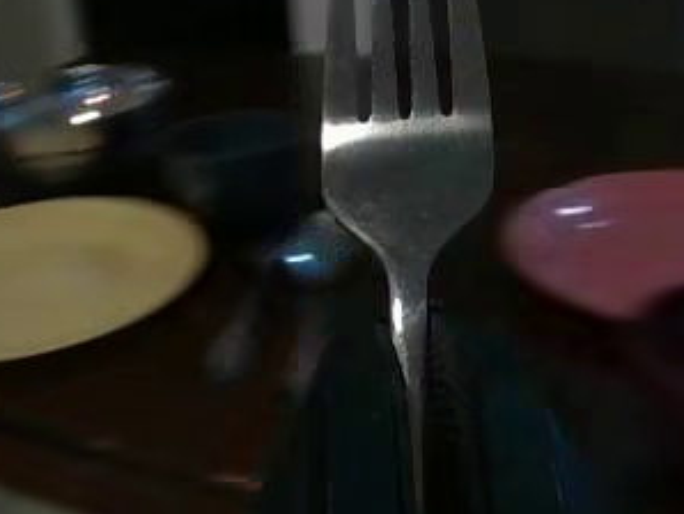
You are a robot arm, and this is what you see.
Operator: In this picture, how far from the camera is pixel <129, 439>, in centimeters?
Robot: 40.1 centimeters
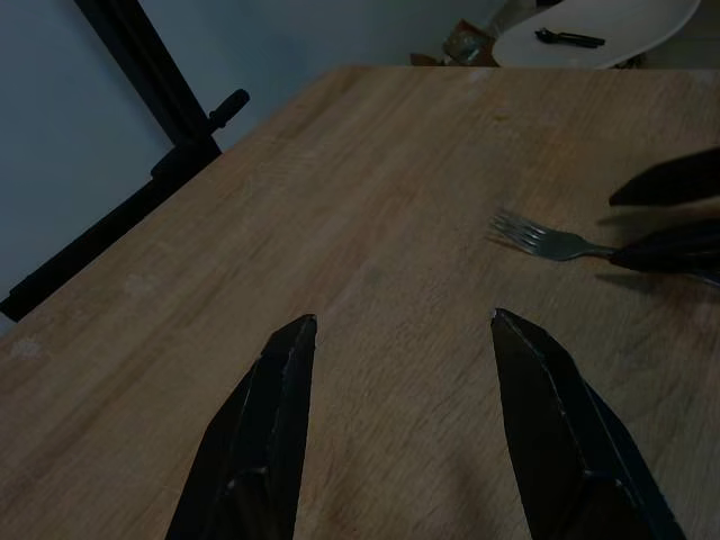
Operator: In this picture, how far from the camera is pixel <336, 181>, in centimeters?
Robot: 39.0 centimeters
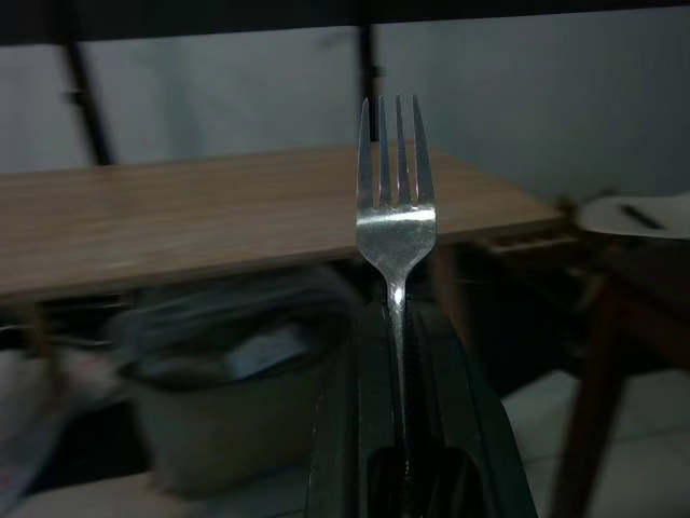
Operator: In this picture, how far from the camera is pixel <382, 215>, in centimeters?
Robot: 12.1 centimeters
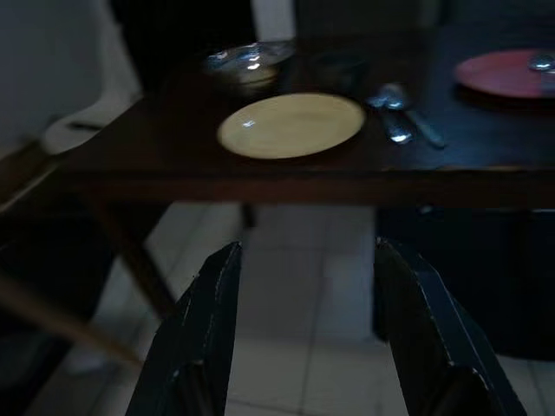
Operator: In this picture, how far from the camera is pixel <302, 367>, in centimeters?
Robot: 88.2 centimeters
